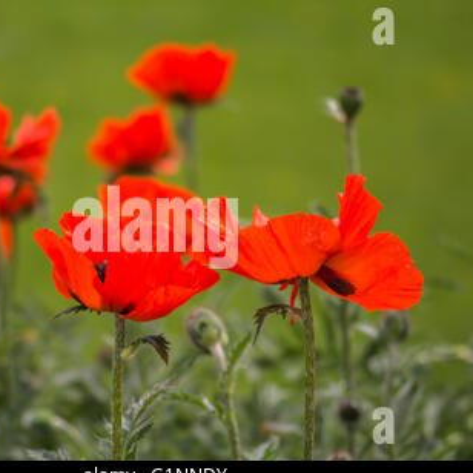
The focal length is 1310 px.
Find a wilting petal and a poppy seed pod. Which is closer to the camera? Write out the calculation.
Wilting petal: pixel (373, 274), depth ≈ 62.4 cm
Poppy seed pod: pixel (206, 329), depth ≈ 71.5 cm
Depths: 62.4 < 71.5
Closer: wilting petal
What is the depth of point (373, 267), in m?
0.624
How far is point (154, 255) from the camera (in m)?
0.627
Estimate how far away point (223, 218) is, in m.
0.629
